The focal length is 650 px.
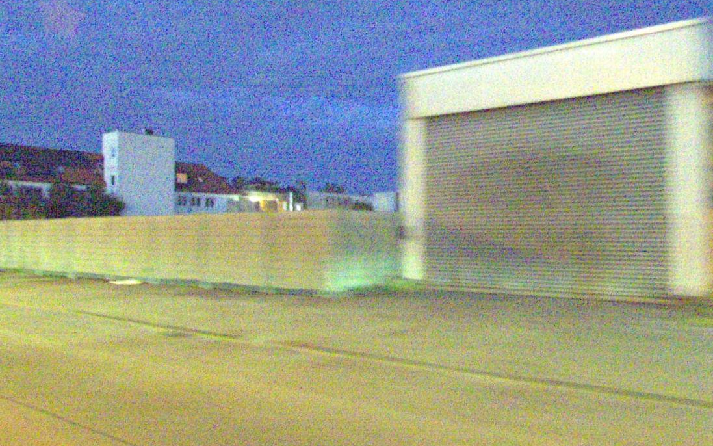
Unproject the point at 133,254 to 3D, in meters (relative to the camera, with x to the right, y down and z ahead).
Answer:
(-7.09, 0.97, 20.24)

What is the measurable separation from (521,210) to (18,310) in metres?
12.3

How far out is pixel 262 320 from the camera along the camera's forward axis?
12726 millimetres

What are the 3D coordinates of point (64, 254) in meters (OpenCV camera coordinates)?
(-10.60, 1.12, 22.97)

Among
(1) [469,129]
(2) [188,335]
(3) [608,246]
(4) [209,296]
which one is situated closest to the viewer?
(2) [188,335]

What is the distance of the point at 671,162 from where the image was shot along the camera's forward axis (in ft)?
44.3

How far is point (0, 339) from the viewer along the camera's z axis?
10.5 metres

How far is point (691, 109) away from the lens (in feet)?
43.7

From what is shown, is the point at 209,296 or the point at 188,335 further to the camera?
the point at 209,296

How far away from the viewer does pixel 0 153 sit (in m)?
72.4

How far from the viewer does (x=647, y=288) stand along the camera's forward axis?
13.8 m

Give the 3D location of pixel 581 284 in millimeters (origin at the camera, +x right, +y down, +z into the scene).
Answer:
(4909, 1314, 14483)

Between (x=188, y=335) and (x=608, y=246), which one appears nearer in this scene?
(x=188, y=335)

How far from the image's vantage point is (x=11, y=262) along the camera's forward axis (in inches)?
1005

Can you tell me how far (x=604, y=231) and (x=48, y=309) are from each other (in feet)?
42.7

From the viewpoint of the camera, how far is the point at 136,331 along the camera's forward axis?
1218cm

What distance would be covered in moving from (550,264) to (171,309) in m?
8.72

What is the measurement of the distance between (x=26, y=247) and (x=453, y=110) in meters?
17.8

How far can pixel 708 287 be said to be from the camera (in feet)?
42.8

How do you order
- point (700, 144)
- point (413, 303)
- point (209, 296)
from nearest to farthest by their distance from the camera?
1. point (700, 144)
2. point (413, 303)
3. point (209, 296)

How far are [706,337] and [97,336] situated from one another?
9.87 m

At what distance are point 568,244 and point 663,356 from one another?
6304mm

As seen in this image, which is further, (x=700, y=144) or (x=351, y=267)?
(x=351, y=267)
